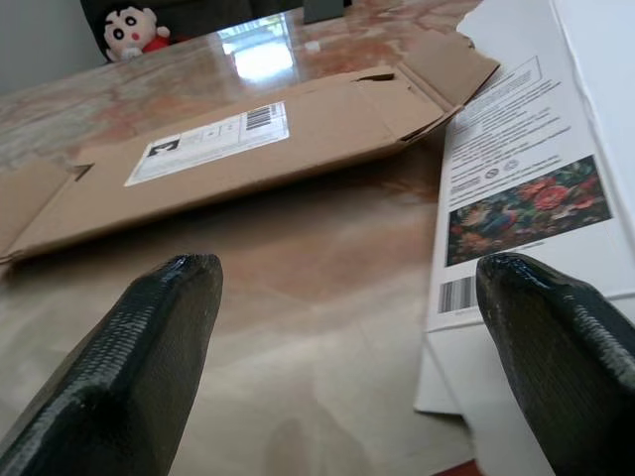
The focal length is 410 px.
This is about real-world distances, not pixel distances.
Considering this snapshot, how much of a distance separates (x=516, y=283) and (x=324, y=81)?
250mm

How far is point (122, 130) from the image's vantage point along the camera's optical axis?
0.41m

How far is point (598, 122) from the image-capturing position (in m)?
0.14

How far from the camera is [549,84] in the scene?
168 mm

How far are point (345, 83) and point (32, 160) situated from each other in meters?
0.33

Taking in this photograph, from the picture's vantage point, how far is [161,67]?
645mm

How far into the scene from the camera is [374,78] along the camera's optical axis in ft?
0.90

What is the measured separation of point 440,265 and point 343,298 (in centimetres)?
3.8

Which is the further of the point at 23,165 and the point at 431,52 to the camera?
the point at 23,165

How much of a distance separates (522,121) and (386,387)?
0.405 feet

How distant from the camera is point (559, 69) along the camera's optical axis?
0.17m

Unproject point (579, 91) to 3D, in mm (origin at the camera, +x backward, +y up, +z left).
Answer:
(-151, 56, -99)

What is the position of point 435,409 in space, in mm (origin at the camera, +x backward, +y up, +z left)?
(-110, -47, -32)

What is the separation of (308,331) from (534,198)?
0.09m

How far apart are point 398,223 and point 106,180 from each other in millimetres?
194

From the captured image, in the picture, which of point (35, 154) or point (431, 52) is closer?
point (431, 52)

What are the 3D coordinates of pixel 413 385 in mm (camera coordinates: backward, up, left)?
(-118, -43, -27)

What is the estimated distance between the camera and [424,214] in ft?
0.59

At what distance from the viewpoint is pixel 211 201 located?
0.20 metres

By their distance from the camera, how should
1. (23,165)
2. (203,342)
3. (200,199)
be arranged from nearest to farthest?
1. (203,342)
2. (200,199)
3. (23,165)

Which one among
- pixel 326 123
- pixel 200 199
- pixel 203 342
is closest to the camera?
pixel 203 342

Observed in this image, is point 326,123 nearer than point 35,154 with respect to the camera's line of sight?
Yes

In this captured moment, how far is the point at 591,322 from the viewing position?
64mm
